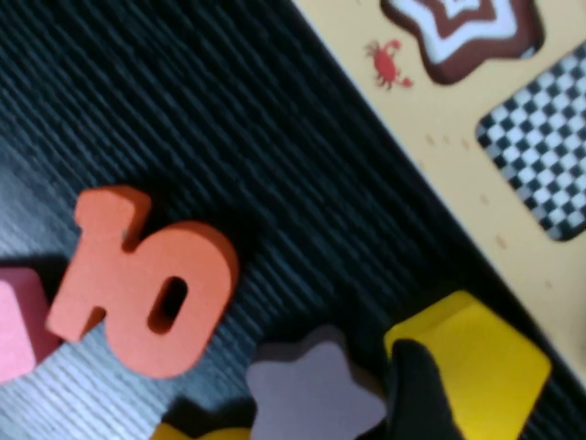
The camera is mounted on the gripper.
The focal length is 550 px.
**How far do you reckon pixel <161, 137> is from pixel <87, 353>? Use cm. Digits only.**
5.0

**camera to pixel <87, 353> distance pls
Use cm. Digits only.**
12.2

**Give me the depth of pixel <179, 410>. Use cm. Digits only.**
12.4

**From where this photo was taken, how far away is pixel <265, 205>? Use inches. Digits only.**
4.6

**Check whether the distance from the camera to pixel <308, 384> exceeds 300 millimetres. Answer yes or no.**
no

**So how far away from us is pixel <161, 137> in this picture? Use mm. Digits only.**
115

